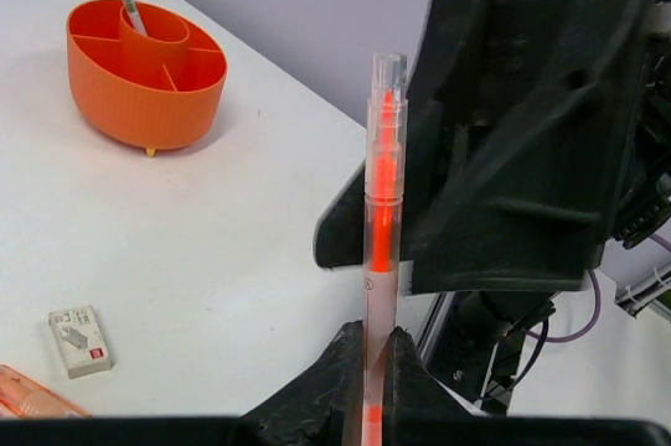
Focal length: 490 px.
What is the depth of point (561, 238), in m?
0.162
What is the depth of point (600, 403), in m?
0.654
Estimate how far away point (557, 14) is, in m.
0.155
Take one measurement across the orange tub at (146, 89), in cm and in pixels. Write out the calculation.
True size ≈ 14.3 cm
Opposite edges: (110, 136), (166, 11)
Size in pixels = √((166 − 110)² + (136 − 11)²) = 137 px
